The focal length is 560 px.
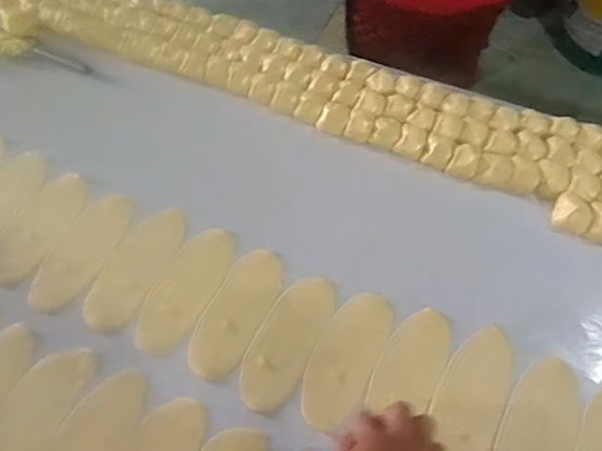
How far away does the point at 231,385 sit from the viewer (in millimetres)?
686

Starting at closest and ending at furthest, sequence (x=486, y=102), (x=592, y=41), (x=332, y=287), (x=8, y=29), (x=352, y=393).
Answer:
(x=352, y=393) → (x=332, y=287) → (x=486, y=102) → (x=8, y=29) → (x=592, y=41)

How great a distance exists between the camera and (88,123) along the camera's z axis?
89.3 cm

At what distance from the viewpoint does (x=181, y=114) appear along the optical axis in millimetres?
887

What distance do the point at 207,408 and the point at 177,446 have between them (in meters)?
0.051

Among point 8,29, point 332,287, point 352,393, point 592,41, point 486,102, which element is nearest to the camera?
point 352,393

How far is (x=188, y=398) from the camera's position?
0.687m

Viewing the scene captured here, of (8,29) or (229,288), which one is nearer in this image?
(229,288)

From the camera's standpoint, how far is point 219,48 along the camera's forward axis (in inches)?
36.23

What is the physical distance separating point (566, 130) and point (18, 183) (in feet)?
2.639

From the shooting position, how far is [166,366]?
0.708 meters

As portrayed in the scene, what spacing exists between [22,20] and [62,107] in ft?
0.707

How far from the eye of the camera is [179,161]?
88.6cm

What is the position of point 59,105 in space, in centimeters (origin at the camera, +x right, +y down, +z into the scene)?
(-37.5, -18.8, 91.5)

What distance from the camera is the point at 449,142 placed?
2.546 feet

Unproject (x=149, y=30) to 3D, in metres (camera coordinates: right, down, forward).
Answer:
(-0.247, -0.324, 0.950)

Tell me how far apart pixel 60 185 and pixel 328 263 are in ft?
1.346

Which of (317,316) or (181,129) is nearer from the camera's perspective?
(317,316)

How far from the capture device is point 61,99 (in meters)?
0.920

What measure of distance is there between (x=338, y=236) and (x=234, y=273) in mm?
192

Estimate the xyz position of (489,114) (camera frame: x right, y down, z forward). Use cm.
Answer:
(28.3, -16.7, 81.2)

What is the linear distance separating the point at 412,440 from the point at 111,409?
0.380 metres

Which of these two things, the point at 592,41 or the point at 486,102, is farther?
the point at 592,41
